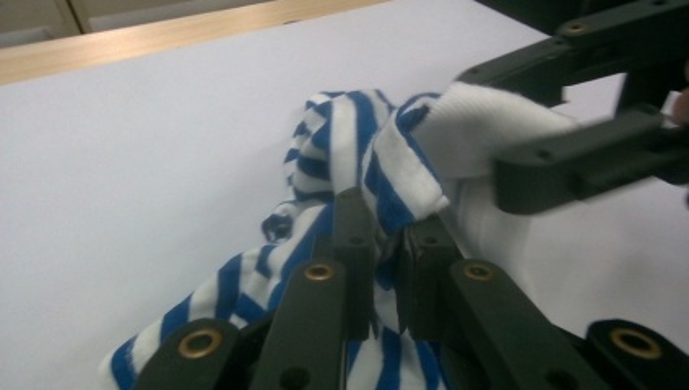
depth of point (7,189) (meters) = 0.192
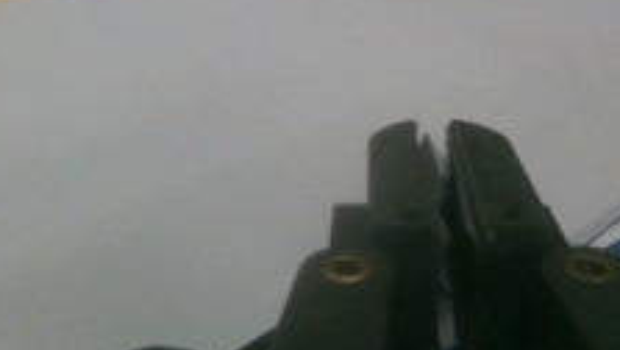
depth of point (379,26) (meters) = 0.339
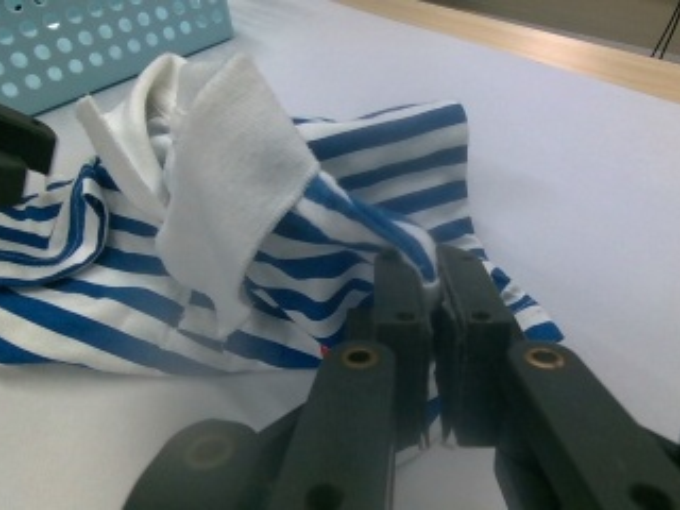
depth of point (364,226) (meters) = 0.110
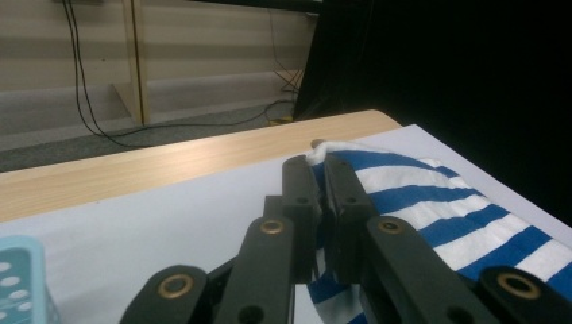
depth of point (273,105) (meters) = 1.892
